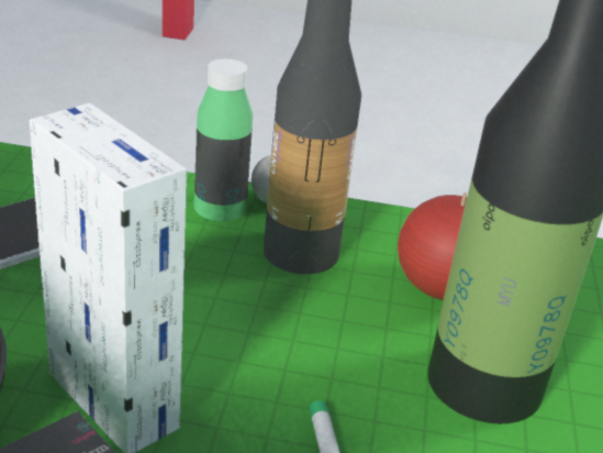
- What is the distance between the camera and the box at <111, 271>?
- Estimated at 46.3 cm.
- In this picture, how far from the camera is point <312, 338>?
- Point <312, 338> sits about 63.1 cm away.
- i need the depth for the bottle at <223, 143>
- Close to 70.6 cm.
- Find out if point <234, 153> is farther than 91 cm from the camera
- No
